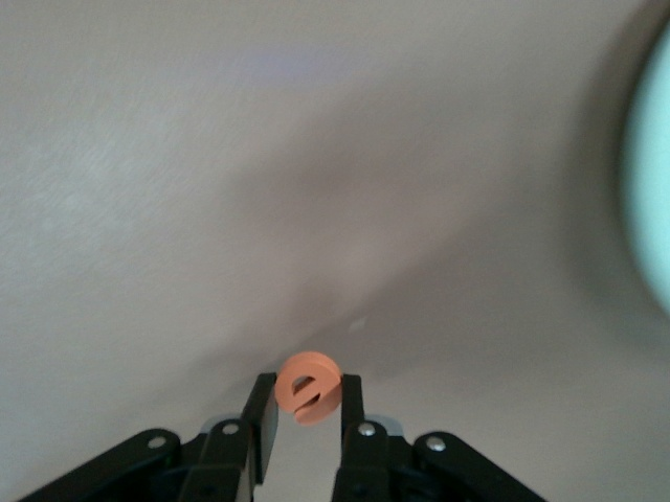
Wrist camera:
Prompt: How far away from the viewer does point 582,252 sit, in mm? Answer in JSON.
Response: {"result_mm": 183}

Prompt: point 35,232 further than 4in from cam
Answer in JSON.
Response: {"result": true}

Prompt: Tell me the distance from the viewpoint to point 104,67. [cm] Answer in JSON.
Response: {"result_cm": 15.1}

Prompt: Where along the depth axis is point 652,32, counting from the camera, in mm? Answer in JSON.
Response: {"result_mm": 165}

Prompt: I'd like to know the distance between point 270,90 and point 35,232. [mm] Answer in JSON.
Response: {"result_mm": 111}

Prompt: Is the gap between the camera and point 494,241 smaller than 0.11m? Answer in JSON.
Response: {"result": false}

